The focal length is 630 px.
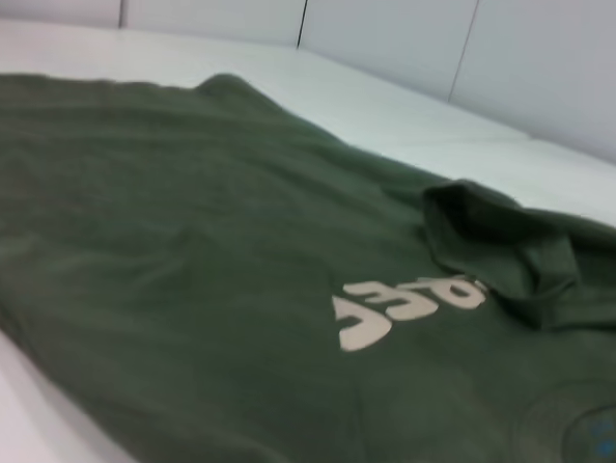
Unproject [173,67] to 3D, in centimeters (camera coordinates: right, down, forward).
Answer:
(-18.9, -23.0, 89.5)

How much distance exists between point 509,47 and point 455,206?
2.197 feet

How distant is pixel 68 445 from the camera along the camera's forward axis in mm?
226

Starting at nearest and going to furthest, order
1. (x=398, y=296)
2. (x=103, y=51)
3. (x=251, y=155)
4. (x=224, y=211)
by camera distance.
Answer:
(x=398, y=296)
(x=224, y=211)
(x=251, y=155)
(x=103, y=51)

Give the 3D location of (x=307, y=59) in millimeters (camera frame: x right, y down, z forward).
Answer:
(-1, -334, 1234)

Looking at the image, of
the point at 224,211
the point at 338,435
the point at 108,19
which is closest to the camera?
the point at 338,435

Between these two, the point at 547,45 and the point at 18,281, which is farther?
the point at 547,45

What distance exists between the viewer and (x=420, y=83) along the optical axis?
116.5 centimetres

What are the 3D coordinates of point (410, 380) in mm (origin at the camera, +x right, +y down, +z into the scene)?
(48, 70, 298)

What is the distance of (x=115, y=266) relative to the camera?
34.4cm

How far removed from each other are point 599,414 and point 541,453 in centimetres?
5.5

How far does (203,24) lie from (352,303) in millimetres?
970

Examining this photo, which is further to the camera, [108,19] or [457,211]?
[108,19]

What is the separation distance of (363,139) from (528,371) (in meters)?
0.455

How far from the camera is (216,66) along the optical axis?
0.972m

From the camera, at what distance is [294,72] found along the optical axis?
1079 mm

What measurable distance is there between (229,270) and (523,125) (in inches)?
31.53

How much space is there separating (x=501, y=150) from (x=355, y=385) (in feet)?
2.100

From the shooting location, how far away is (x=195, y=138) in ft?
1.967

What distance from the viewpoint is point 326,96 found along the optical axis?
3.098 ft

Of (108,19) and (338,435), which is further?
(108,19)

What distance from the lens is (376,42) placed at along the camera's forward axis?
1224 millimetres

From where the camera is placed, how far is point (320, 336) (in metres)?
0.317
